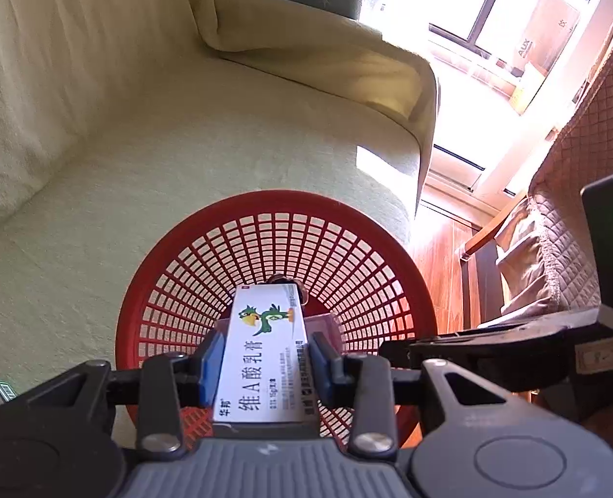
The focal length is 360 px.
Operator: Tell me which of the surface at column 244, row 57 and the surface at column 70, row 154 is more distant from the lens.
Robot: The surface at column 244, row 57.
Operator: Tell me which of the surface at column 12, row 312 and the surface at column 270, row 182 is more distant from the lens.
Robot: The surface at column 270, row 182.
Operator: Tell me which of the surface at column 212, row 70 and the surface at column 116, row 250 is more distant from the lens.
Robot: The surface at column 212, row 70.
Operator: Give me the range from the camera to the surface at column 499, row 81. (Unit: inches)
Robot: ~72.8 inches.
